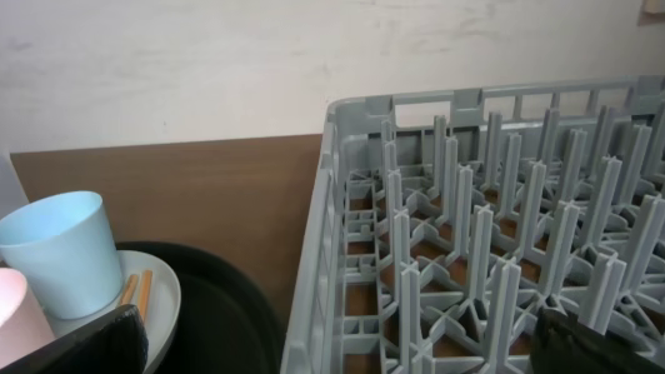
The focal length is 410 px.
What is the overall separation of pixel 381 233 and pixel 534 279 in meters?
0.13

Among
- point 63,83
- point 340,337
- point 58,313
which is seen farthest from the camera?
point 63,83

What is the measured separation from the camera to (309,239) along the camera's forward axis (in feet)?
0.75

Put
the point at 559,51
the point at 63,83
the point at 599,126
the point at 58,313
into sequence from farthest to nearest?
the point at 63,83
the point at 559,51
the point at 599,126
the point at 58,313

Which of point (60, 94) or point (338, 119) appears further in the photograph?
point (60, 94)

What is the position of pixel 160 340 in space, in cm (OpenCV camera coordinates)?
(-12.4, 11.1, 29.4)

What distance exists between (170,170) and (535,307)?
0.49 metres

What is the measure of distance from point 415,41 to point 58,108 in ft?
1.86

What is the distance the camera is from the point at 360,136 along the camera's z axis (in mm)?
457

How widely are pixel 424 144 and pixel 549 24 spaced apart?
0.26m

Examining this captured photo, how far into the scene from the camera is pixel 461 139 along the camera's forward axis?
458 mm

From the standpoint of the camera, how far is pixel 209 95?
618 mm

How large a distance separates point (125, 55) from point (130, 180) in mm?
191

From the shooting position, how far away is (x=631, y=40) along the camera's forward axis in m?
0.54

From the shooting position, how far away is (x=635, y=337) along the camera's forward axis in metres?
0.25

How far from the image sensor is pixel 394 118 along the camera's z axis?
0.45 metres

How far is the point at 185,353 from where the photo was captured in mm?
294

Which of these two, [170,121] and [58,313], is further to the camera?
[170,121]

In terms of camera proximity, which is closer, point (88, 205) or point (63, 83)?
point (88, 205)

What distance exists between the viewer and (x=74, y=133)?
66.9 cm

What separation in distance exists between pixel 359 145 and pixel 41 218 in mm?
305

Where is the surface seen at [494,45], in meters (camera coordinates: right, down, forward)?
(0.226, -0.197, 0.557)

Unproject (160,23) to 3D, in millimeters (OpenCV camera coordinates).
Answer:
(-243, -232, 569)
